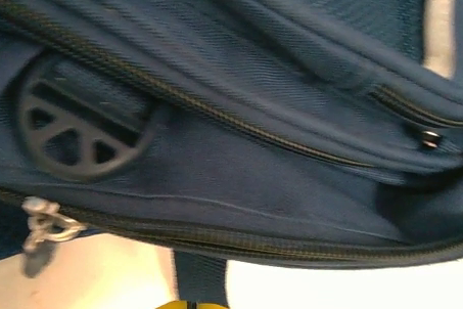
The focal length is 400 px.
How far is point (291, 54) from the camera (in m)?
0.101
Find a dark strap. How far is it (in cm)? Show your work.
Position in the image: (199, 273)
Edge pixels: (176, 275), (225, 282)
Size in pixels = sqrt((225 - 176)^2 + (282 - 275)^2) = 49 px
True size ≈ 1.8 cm
Depth = focal length * true size / size in pixels = 400 * 1.8 / 49 = 14.7 cm
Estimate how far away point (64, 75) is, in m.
0.093
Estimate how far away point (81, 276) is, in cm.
13.9
